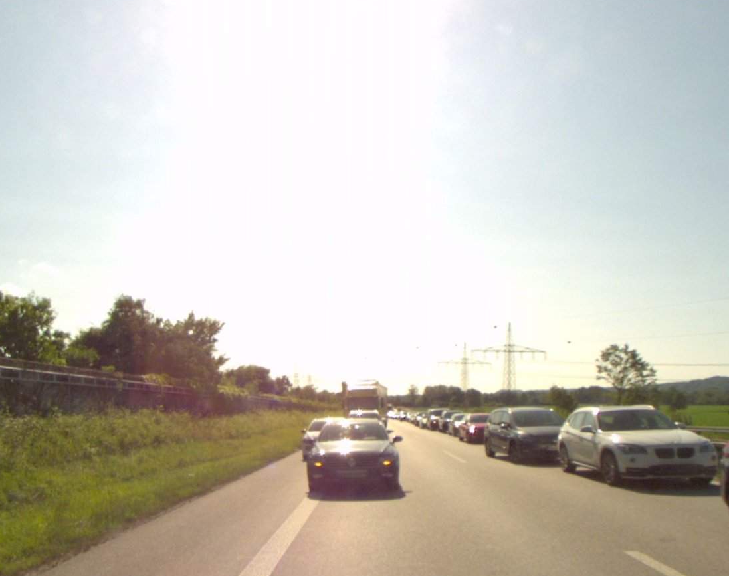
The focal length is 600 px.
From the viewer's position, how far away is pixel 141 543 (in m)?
7.39

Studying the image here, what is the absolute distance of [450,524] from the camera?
8566mm

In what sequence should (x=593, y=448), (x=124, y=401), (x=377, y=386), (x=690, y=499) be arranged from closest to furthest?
(x=690, y=499), (x=593, y=448), (x=124, y=401), (x=377, y=386)

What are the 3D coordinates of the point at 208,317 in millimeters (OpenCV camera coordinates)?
(-9015, 1595, 33920)

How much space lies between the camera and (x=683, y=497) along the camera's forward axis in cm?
1101

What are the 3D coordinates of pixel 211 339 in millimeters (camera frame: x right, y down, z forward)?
(-9008, 2908, 34341)

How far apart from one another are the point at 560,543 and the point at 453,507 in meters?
2.75

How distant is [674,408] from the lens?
52093 millimetres

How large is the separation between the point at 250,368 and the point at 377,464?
1794 inches

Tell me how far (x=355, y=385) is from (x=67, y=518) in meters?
34.3

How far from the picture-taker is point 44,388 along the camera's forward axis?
1502cm

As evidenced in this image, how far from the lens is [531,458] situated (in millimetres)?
16886

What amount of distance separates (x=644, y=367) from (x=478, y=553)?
68694mm

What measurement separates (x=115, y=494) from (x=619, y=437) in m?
10.4

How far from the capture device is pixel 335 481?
1057 centimetres

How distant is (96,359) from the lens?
70.3 feet

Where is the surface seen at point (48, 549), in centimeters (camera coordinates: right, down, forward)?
(-393, 316, 655)

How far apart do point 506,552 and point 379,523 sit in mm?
2396

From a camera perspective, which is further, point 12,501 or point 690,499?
point 690,499

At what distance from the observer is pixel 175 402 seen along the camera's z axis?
25383 millimetres

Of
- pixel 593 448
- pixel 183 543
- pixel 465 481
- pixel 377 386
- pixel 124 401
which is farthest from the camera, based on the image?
pixel 377 386

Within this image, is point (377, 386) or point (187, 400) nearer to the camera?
point (187, 400)

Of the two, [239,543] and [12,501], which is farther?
[12,501]
